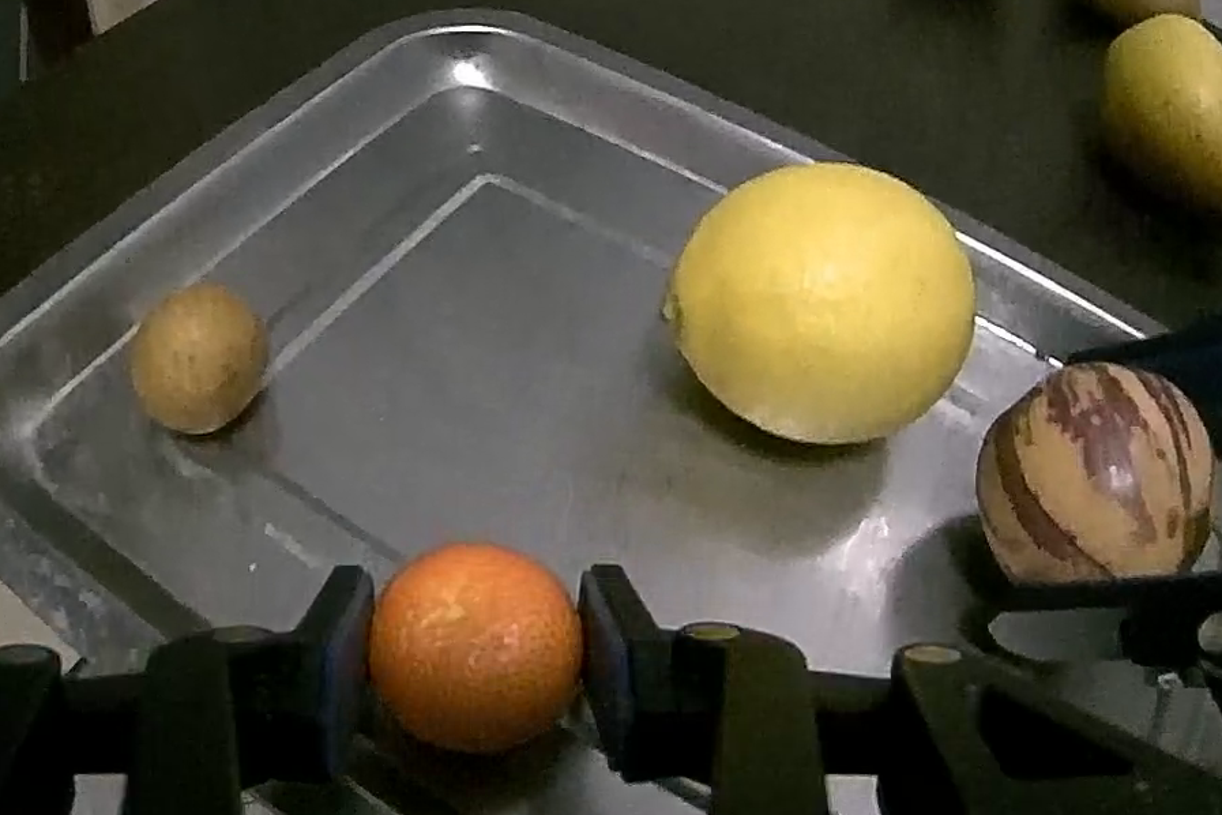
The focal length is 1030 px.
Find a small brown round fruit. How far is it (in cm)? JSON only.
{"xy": [196, 357], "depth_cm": 19.5}
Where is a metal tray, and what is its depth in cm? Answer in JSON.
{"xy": [454, 222], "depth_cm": 25.4}
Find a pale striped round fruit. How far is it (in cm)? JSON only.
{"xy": [1097, 474], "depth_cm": 15.5}
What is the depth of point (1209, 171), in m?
0.253
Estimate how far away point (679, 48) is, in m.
0.317
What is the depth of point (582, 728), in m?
0.174
